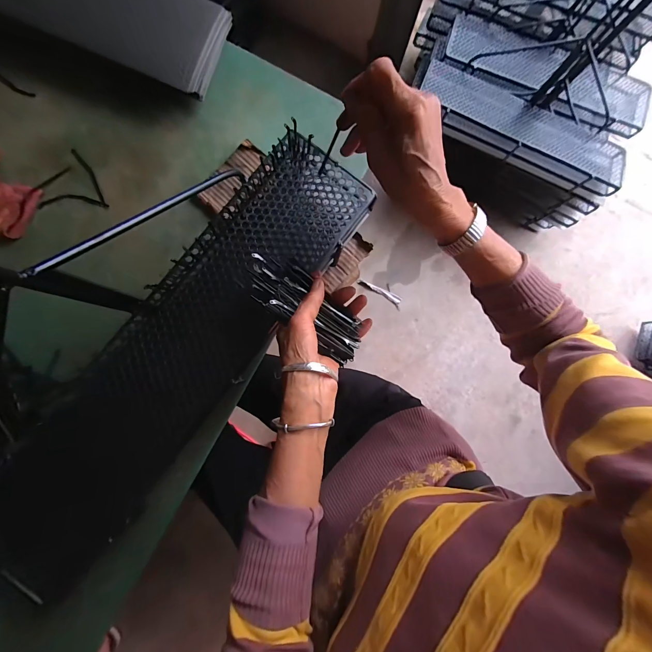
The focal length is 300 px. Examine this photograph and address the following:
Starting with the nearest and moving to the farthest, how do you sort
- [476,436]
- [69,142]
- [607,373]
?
[607,373], [69,142], [476,436]

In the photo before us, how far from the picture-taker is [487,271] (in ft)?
1.000

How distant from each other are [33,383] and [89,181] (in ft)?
0.980

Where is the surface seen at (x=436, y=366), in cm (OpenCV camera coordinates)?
(39.9, 14.7, 108.8)

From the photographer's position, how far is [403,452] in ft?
1.282

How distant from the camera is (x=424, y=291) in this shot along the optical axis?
108.3cm

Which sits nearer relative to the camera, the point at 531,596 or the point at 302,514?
the point at 531,596

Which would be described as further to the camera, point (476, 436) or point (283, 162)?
point (476, 436)

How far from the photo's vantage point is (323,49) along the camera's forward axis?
1149mm

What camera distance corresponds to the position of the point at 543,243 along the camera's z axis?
1163mm

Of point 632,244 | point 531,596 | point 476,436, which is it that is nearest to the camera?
point 531,596

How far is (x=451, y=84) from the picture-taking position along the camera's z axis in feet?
2.709

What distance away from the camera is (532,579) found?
0.178m

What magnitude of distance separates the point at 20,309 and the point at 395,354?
94.7 cm

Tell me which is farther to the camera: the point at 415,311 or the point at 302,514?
the point at 415,311

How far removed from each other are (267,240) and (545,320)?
0.323 metres

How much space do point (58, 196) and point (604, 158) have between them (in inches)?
51.70

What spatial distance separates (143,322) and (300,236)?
216mm

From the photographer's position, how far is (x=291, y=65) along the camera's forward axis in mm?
1112

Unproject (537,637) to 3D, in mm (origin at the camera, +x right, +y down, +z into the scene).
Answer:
(108, 158, 154)

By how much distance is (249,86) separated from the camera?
48.0 centimetres

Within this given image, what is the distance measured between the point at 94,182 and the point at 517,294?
588 millimetres

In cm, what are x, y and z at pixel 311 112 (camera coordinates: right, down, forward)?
(-2.2, -33.7, 47.3)
